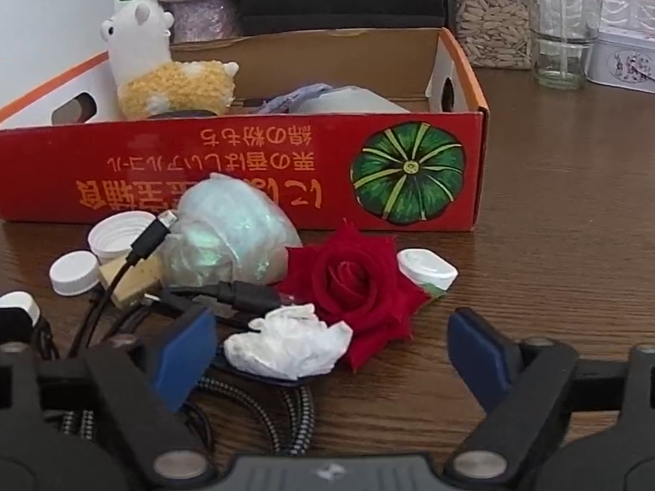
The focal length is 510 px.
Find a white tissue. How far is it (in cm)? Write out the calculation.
Position in the image: (291, 344)
Edge pixels: (226, 356), (352, 330)
Size in pixels = sqrt((352 - 226)^2 + (356 - 330)^2) = 129 px
Actual size ≈ 4.4 cm
Distance from the camera = focal length * actual size / size in pixels = 510 * 4.4 / 129 = 17.4 cm
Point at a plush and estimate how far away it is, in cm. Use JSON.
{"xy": [154, 84], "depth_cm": 41.1}
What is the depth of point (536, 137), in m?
0.393
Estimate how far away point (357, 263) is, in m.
0.199
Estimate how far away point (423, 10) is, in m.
0.559
